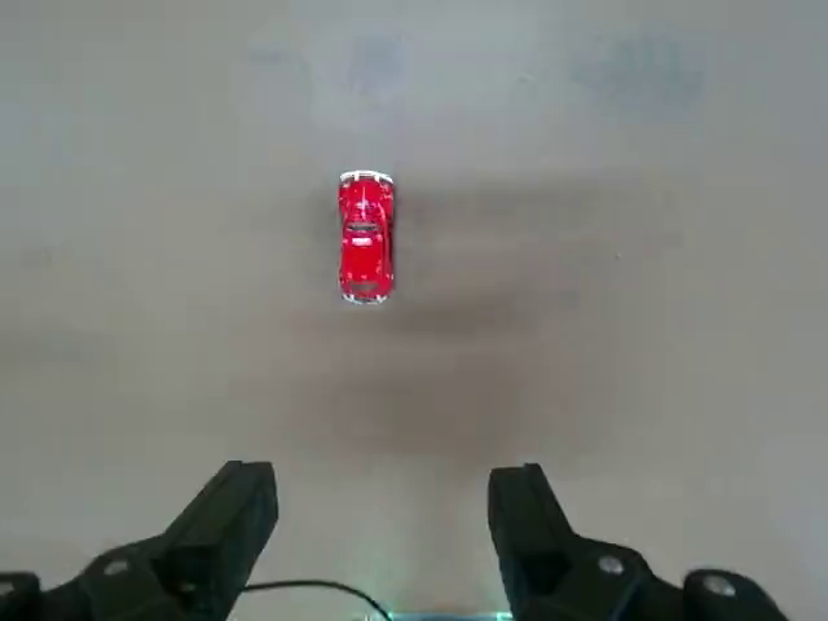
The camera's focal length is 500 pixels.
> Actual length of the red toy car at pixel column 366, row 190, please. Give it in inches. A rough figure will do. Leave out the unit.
5
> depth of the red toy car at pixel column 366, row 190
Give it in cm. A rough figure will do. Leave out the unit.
41
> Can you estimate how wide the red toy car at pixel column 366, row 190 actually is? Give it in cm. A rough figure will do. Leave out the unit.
4
